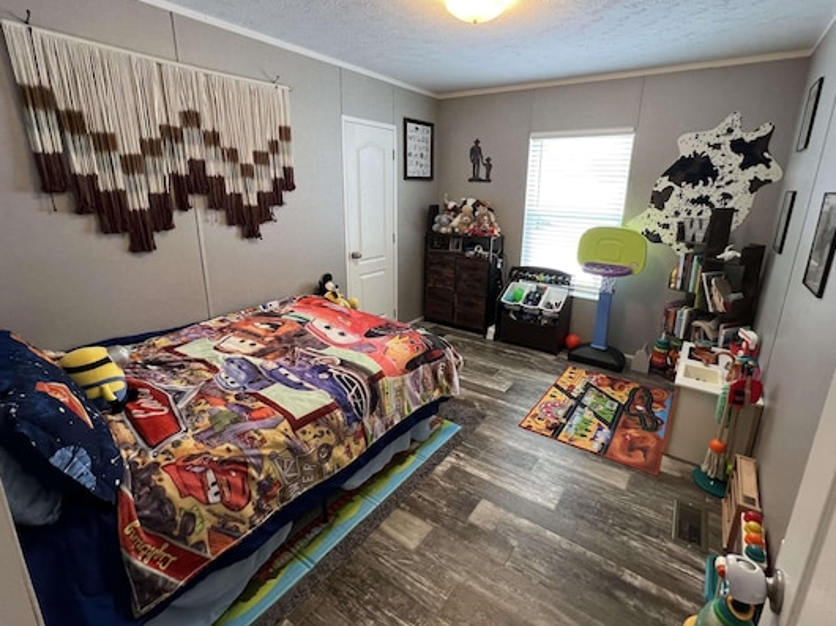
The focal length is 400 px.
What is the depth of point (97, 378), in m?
1.639
